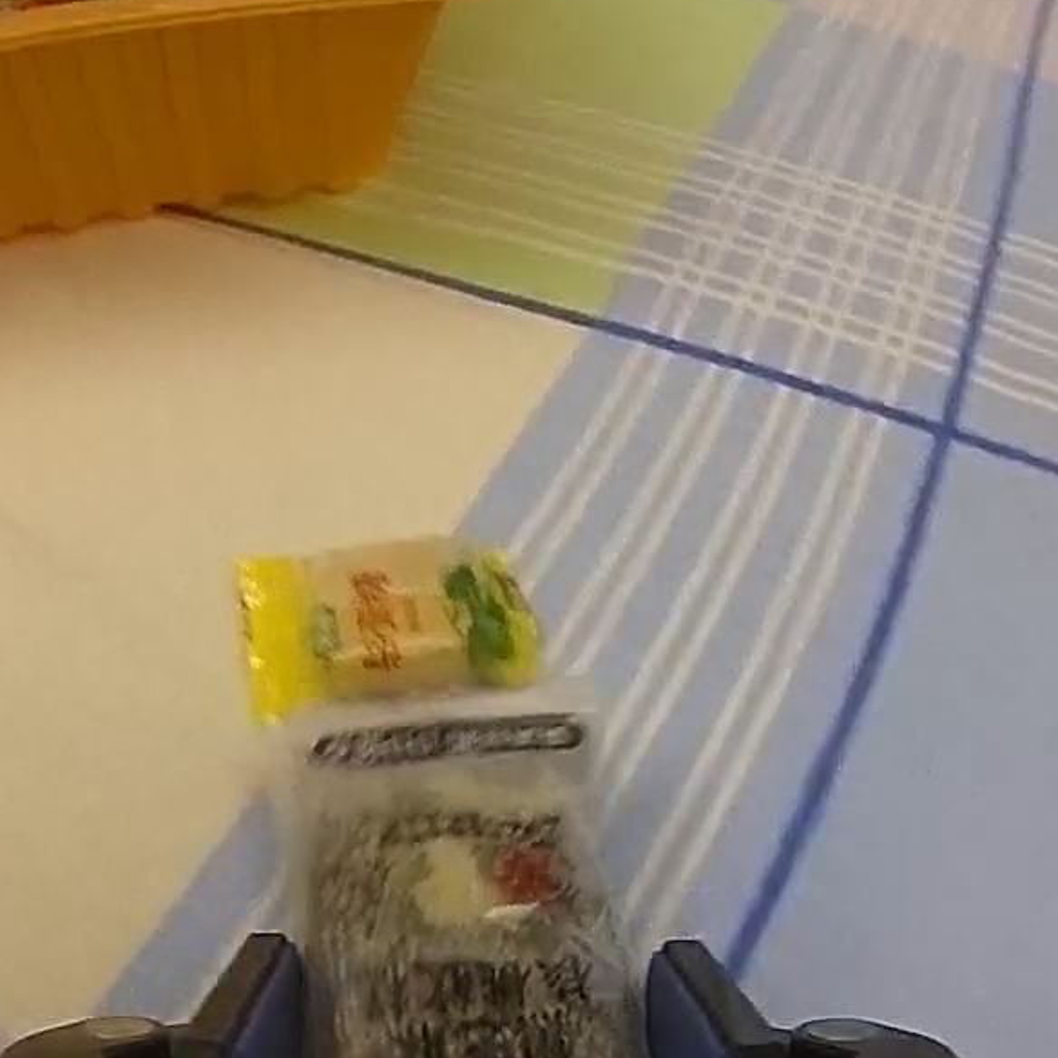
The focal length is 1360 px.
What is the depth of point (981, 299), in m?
0.27
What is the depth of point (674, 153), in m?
0.31
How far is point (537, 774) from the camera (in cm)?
15.1
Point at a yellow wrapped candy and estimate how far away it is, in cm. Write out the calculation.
Pixel: (390, 627)
Edges: (242, 643), (528, 603)
Size in pixels = √((528 − 242)² + (643 − 603)²) = 289 px
Real size ≈ 4.5 cm
Depth = focal length × real size ÷ size in pixels = 1360 × 4.5 ÷ 289 = 21.2 cm
